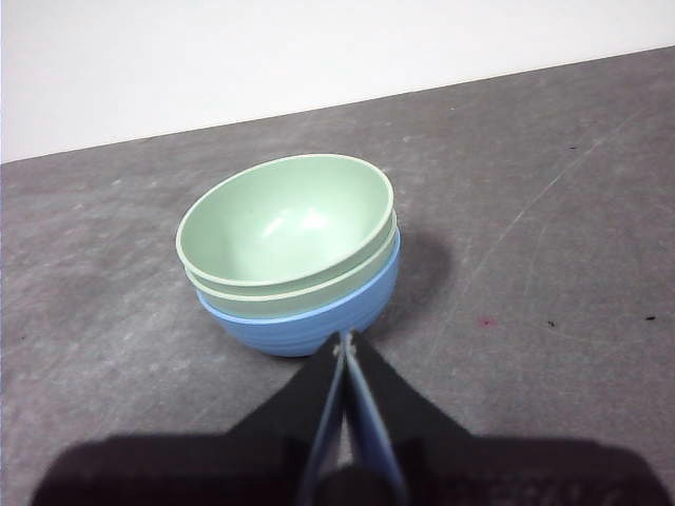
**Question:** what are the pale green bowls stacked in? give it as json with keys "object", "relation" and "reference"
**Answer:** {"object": "pale green bowls", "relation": "in", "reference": "blue bowl"}

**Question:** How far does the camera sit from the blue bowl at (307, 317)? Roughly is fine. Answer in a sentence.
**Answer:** That's 25 cm.

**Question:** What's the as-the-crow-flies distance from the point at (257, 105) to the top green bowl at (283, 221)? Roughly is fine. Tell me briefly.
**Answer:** About 48 cm.

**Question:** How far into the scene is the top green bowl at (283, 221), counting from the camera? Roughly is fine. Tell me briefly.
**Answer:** Looks like 36 cm.

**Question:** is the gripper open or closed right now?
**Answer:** it looks closed

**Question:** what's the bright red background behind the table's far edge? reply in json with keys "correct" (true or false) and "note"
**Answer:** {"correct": false, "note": "the background past the table's far edge is white, not bright red"}

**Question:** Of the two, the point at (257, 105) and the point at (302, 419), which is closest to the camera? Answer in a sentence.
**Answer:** That would be the point at (302, 419).

